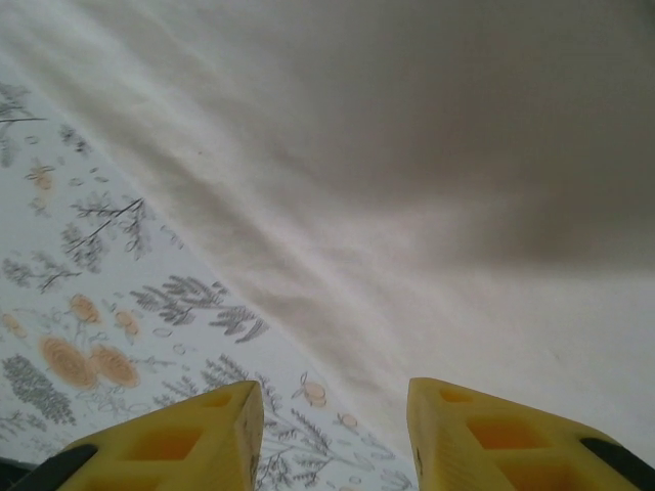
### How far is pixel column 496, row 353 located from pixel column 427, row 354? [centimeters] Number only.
2.3

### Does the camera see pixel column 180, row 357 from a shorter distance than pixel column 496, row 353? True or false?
False

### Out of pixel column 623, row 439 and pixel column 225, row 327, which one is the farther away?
pixel column 225, row 327

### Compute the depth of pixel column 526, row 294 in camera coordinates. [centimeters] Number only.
11.8

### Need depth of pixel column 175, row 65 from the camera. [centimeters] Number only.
12.1

